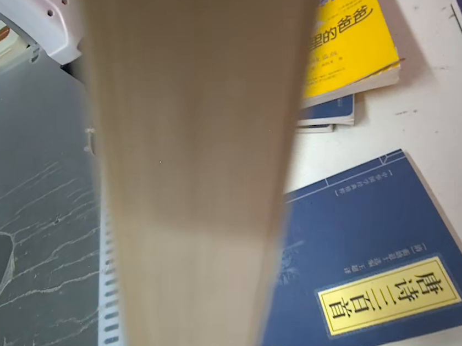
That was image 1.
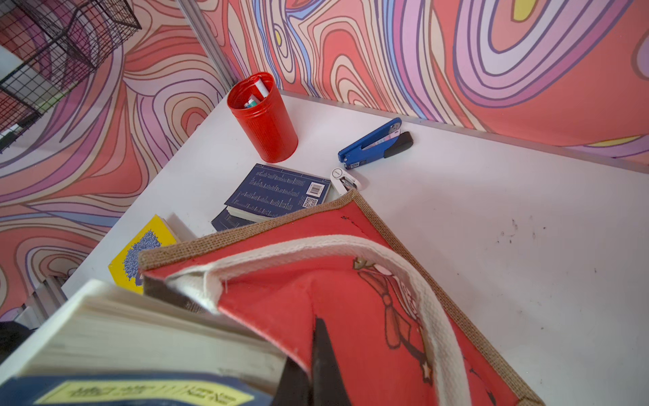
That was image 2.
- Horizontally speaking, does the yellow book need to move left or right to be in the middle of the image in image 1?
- Left.
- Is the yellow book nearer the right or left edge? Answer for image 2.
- Left.
